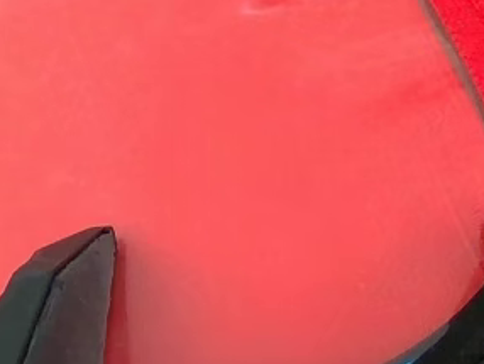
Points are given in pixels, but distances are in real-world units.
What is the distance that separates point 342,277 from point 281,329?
15 millimetres

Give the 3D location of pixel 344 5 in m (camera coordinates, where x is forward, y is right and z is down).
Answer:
(0.158, 0.024, -0.041)

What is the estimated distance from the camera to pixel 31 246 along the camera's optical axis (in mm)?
136

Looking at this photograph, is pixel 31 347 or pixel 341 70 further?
pixel 341 70

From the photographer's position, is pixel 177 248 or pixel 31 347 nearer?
pixel 31 347

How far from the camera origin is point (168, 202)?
0.138m

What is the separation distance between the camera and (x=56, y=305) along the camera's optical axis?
0.096 meters

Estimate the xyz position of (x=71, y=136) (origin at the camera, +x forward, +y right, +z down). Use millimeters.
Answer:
(147, -37, -10)

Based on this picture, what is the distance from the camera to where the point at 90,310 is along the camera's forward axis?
0.111 meters

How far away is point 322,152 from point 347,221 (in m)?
0.016

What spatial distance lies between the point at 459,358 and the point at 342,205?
0.037 m

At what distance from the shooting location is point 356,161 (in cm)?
13.9

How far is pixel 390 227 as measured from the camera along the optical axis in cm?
13.2

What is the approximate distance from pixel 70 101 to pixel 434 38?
0.083 meters

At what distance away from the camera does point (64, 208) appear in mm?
139

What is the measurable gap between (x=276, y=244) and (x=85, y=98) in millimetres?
55

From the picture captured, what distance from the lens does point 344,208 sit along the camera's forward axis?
134 millimetres

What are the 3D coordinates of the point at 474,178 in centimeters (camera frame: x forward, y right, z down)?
(13.6, 4.7, -0.1)

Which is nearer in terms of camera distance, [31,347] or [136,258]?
[31,347]

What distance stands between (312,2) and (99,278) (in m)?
0.084

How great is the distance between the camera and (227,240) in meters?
0.133
